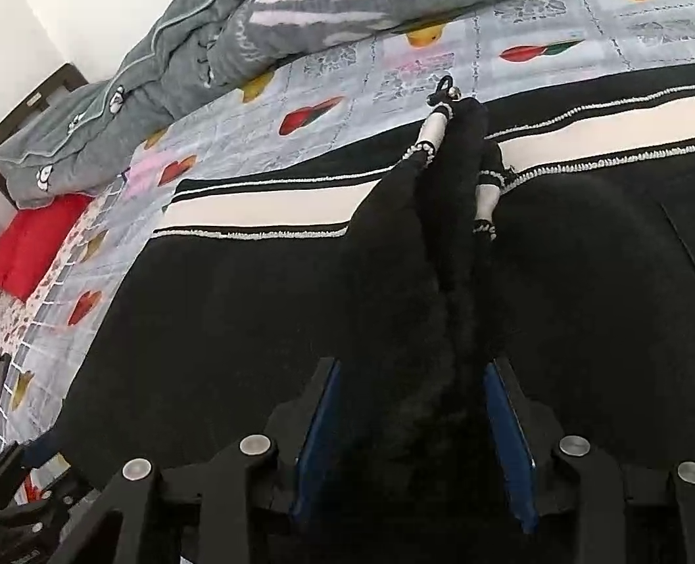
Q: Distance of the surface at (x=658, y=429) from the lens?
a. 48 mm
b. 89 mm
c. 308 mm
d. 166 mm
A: b
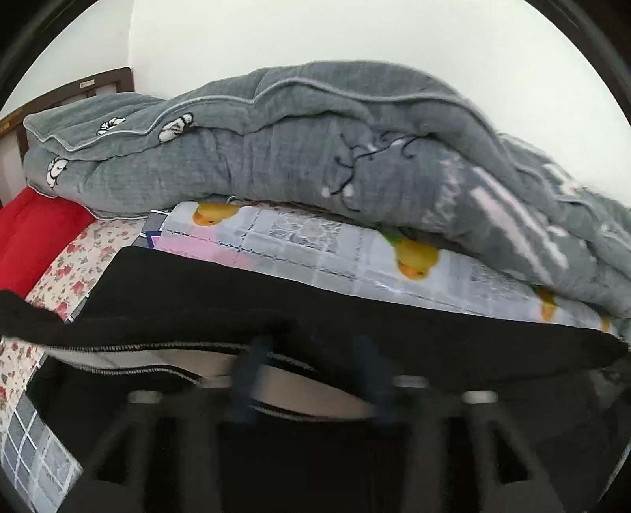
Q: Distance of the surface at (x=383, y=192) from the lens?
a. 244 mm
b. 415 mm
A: a
